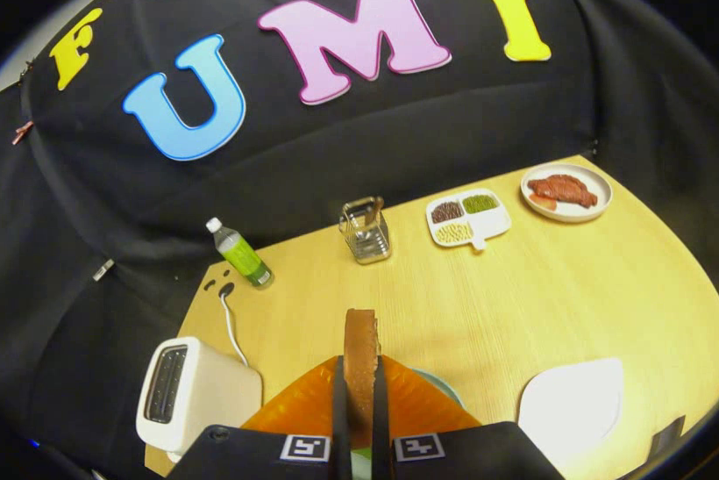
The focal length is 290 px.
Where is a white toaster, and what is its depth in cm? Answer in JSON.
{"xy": [185, 393], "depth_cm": 24.7}
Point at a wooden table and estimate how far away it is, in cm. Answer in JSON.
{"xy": [585, 304], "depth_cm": 31.1}
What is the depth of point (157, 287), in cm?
84.6
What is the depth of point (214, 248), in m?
0.813
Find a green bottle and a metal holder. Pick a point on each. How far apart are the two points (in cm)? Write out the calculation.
Green bottle: at (242, 254), depth ≈ 57.4 cm
Metal holder: at (366, 231), depth ≈ 52.6 cm
Gap in the image plane ≈ 26.8 cm
Depth gap = 57.4 - 52.6 = 4.8 cm
Total distance = sqrt(gap in the image plane^2 + depth gap^2) = sqrt(26.8^2 + 4.8^2) = 27.2 cm
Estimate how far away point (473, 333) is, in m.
0.370
